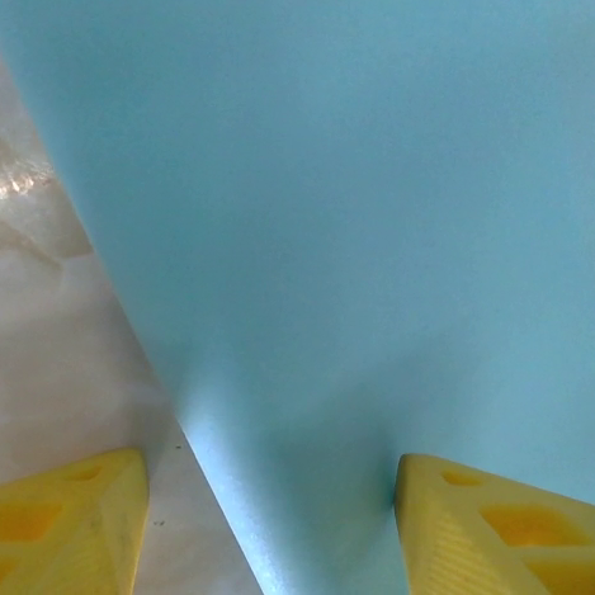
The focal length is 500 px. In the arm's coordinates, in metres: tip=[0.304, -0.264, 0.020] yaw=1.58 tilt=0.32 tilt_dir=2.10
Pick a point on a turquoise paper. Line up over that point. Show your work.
Turquoise paper: at (340, 189)
Where the gripper would land: (270, 471)
Error right in the image ≈ 0.012 m
Error up in the image ≈ 0.053 m
Image right, in the arm's axes = (cos(yaw), sin(yaw)) = (cos(1.58), sin(1.58)) = (-0.009, 1.000)
Image up, in the arm's axes = (-sin(yaw), cos(yaw)) = (-1.000, -0.009)
Move = error right × image right + error up × image up = 0.012 × (-0.009, 1.000) + 0.053 × (-1.000, -0.009) = (-0.053, 0.012) m
Goal = tip + move = (0.304, -0.264) + (-0.053, 0.012) = (0.251, -0.252) m
Distance to move = √((-0.053)² + 0.012²) = 0.054 m
Already lined up (within 0.02 m)? 0.054 ≥ 0.02, so no
